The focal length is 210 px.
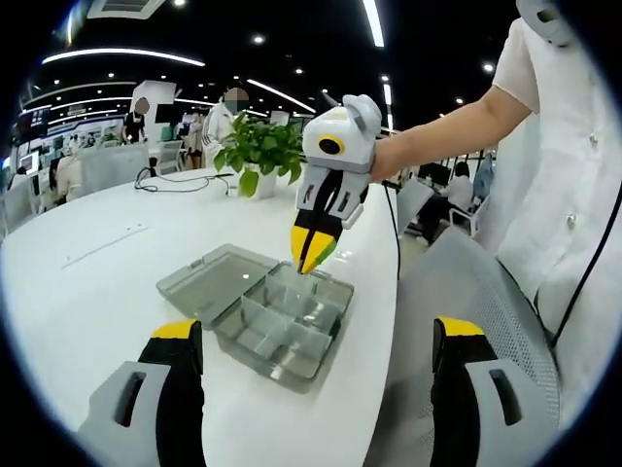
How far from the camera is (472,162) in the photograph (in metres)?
3.37

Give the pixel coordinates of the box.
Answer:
(228,336)

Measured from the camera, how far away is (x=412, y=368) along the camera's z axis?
0.640ft

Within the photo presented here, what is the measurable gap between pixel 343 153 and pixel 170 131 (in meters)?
3.88

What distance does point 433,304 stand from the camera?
255 mm

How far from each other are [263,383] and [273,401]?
2.3cm

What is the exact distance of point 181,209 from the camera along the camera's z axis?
0.51m

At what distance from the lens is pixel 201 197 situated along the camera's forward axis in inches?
25.09

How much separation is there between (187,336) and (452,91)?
15.833 feet

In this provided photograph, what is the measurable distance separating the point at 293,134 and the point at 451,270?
627 mm

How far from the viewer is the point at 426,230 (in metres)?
2.53

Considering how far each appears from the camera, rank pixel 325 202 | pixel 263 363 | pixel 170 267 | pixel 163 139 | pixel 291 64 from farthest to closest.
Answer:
pixel 291 64 → pixel 163 139 → pixel 170 267 → pixel 325 202 → pixel 263 363

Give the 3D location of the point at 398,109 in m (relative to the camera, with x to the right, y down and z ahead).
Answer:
(2.138, -3.154, 4.270)

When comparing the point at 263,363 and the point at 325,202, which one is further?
the point at 325,202

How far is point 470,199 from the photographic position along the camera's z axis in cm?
197.4

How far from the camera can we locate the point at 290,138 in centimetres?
64.6

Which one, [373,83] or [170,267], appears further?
[373,83]

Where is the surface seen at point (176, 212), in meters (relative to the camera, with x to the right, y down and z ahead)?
(-0.401, -0.057, 0.490)
